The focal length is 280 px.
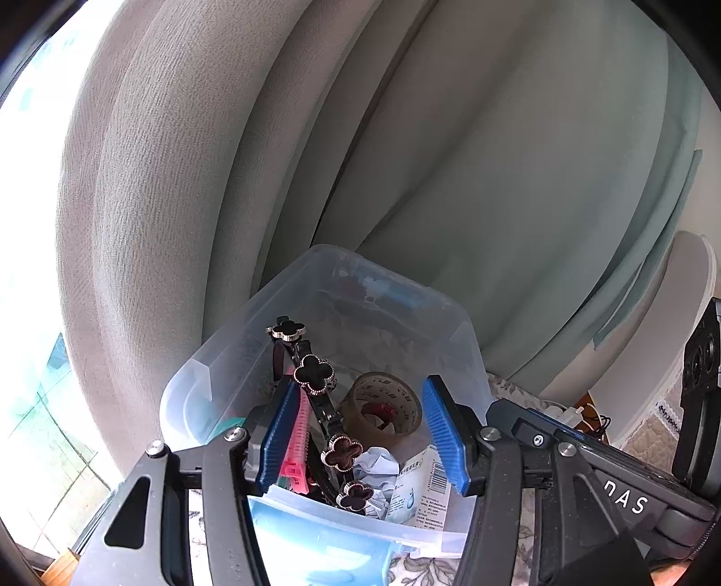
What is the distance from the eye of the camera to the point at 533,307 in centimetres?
40.6

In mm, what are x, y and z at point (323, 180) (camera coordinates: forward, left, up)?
(352, 50, 179)

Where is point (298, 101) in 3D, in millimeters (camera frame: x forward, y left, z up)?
(134, 38, 130)

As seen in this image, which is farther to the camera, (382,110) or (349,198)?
(349,198)

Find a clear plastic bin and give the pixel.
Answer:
[455,315]

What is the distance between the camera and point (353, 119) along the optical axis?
0.990 ft

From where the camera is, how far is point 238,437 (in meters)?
0.075

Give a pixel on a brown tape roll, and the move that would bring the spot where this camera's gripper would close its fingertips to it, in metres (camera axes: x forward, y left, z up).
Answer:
(383, 400), offset (0.138, -0.025, -0.057)

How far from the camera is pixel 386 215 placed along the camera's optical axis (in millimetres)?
399

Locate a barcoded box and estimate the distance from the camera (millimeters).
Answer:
[423, 482], 149 millimeters

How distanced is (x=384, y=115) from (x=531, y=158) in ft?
0.714

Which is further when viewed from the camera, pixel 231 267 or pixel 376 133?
pixel 376 133

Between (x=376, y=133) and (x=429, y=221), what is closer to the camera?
(x=376, y=133)

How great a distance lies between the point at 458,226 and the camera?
0.375 meters

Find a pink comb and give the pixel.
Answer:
(297, 432)

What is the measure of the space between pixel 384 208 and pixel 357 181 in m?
0.057

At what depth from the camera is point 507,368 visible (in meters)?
0.494

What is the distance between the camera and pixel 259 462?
67 mm

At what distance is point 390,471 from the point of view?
180mm

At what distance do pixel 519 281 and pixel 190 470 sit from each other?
1.575 ft

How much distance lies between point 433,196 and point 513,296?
0.221m
